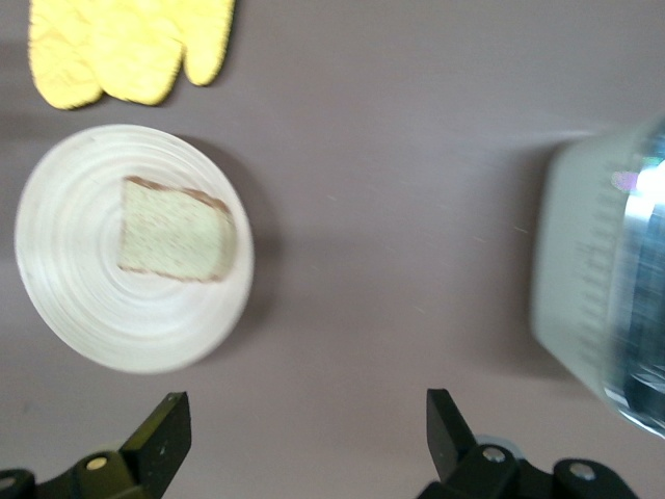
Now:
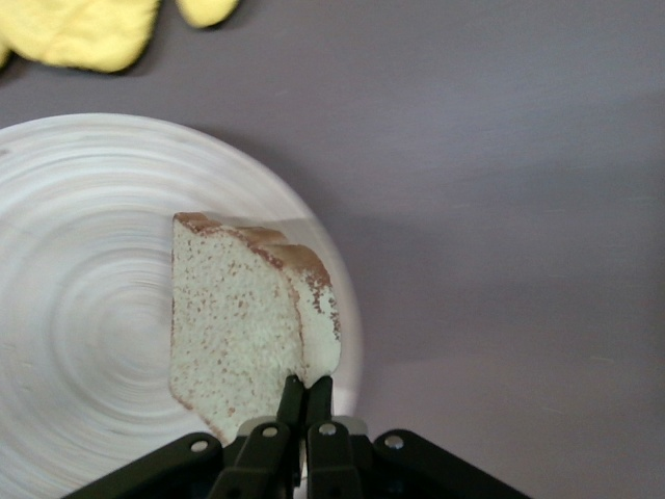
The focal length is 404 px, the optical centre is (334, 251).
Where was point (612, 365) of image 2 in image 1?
[425, 314]
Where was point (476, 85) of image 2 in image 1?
[345, 128]
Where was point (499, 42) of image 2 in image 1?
[360, 105]
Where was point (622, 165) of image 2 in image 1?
[434, 185]
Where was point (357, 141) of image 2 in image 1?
[275, 154]
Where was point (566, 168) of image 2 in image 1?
[398, 183]
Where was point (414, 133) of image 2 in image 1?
[307, 152]
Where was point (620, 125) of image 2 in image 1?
[433, 160]
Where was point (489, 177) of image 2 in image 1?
[350, 183]
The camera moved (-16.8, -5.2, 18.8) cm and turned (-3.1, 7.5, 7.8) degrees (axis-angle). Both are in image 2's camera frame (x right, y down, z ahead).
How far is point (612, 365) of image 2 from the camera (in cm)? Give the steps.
Match in image 1: (425, 314)
Lens distortion: small
Corrected for the turn = (425, 314) rotated by (3.1, -7.5, -7.8) degrees = (376, 282)
Disparity in x = 376 − 612 = -236 px
Pixels from centre = 376 − 334 = 42 px
Depth = (focal length × move right − pixels from centre × move ahead) ÷ disparity = (404 × (-16.8) − 42 × 18.8) ÷ (-236) = (-6787.2 − 789.6) ÷ (-236) = -7576.8 ÷ (-236) = 32.1 cm
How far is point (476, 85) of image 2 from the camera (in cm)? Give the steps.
Match in image 1: (345, 128)
Lens distortion: small
Corrected for the turn = (345, 128) rotated by (3.1, -7.5, -7.8) degrees = (273, 106)
Disparity in x = 273 − 476 = -203 px
Pixels from centre = 273 − 334 = -61 px
Depth = (focal length × move right − pixels from centre × move ahead) ÷ disparity = (404 × (-16.8) − (-61) × 18.8) ÷ (-203) = (-6787.2 − (-1146.8)) ÷ (-203) = -5640.4 ÷ (-203) = 27.8 cm
